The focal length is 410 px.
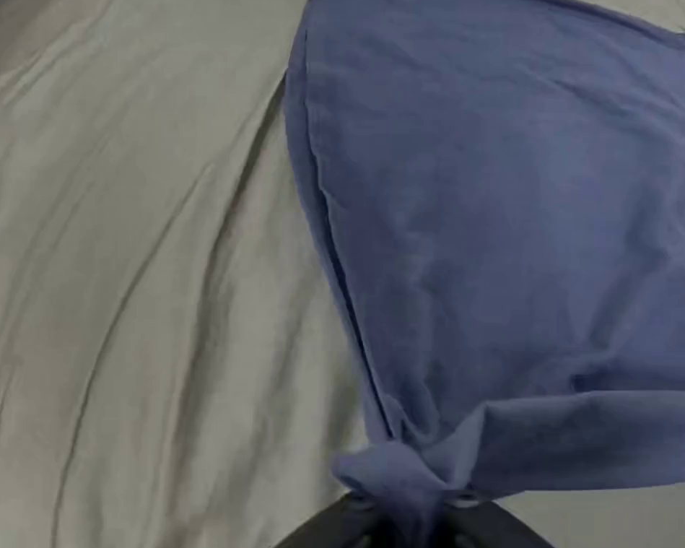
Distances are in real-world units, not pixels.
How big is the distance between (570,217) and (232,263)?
0.190 m

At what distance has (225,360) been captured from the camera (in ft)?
0.598

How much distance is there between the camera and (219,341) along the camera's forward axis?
0.186 metres

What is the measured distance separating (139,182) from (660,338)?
12.32 inches

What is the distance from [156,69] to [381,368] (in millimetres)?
269

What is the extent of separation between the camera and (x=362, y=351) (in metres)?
0.183

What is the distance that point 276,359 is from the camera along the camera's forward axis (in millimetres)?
183

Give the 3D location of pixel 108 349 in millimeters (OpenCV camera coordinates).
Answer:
(-118, 35, 183)

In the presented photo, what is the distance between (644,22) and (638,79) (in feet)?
0.524

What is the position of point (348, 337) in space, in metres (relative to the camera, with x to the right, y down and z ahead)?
(0.003, 0.029, 0.186)

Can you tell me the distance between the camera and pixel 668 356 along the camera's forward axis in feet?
0.576

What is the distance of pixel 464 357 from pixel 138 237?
17.9cm

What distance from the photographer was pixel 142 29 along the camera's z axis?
299mm

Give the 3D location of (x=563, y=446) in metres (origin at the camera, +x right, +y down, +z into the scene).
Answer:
(0.098, 0.078, 0.156)

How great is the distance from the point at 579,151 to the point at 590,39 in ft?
0.585

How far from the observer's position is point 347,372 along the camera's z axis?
180 mm

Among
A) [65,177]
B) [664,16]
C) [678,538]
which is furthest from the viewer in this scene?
[664,16]

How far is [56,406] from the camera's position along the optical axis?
0.558 ft

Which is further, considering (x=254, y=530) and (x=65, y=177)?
(x=65, y=177)

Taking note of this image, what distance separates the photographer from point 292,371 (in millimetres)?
180

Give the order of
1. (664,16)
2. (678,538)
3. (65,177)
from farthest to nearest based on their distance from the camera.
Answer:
(664,16) → (65,177) → (678,538)

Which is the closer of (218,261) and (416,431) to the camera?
(416,431)

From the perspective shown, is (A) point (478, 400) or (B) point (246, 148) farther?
(B) point (246, 148)
